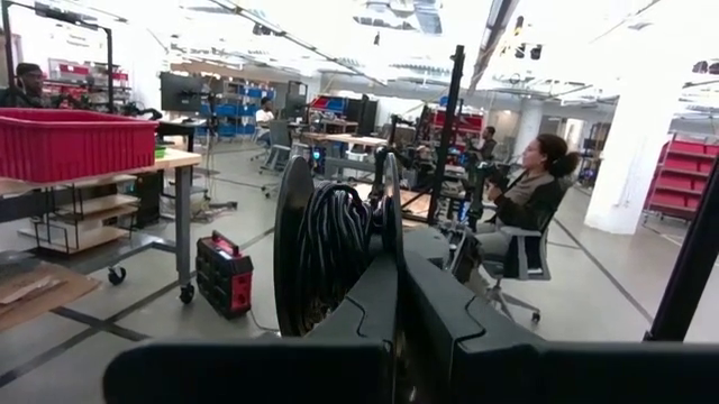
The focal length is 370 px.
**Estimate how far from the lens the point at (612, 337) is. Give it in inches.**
106.0 in

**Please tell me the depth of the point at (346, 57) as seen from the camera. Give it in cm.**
558.3 cm

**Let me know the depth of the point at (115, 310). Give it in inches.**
87.5 in

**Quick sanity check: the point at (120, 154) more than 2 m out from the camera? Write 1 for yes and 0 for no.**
0

